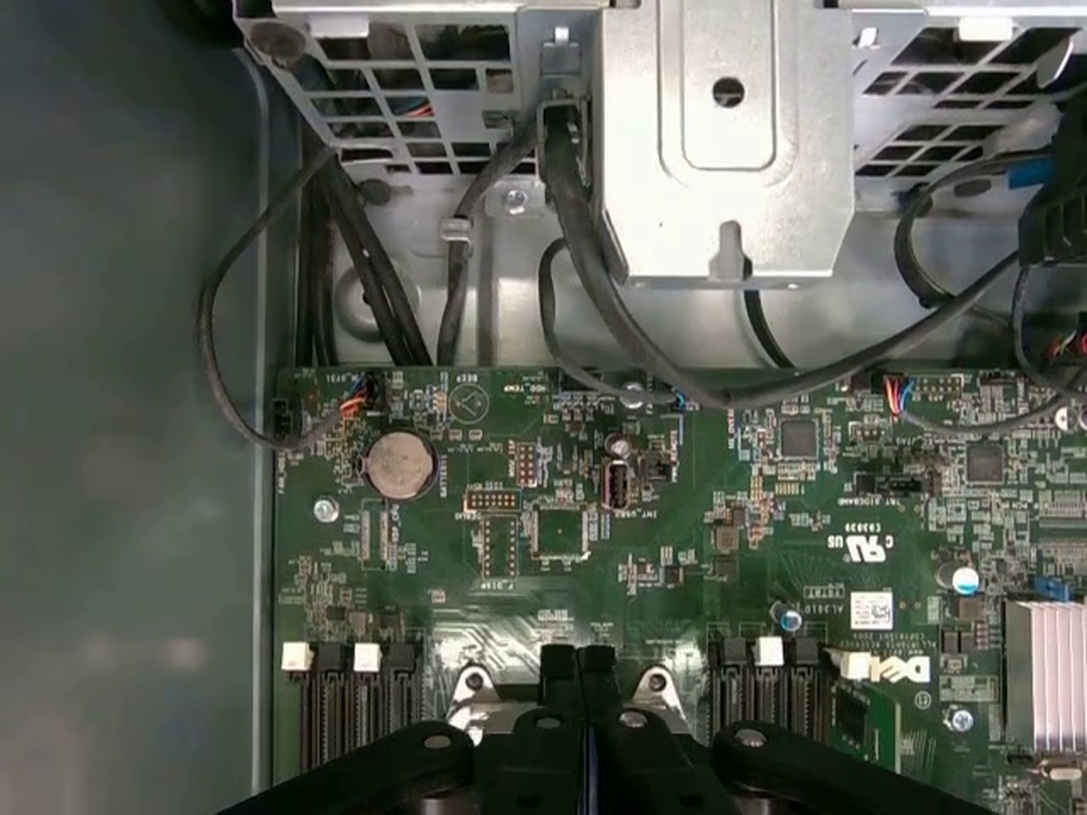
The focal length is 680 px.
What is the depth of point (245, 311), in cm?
19.3
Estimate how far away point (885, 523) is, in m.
0.207
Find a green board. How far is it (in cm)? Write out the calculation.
Position in the image: (809, 505)
Opposite edges: (276, 486), (1000, 607)
Apparent size = sqrt((1000 - 276)**2 + (607 - 486)**2) = 734 px
Real size ~ 22.7 cm
Distance from the camera = focal length * real size / apparent size = 680 * 22.7 / 734 = 21.0 cm
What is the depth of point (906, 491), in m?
0.200
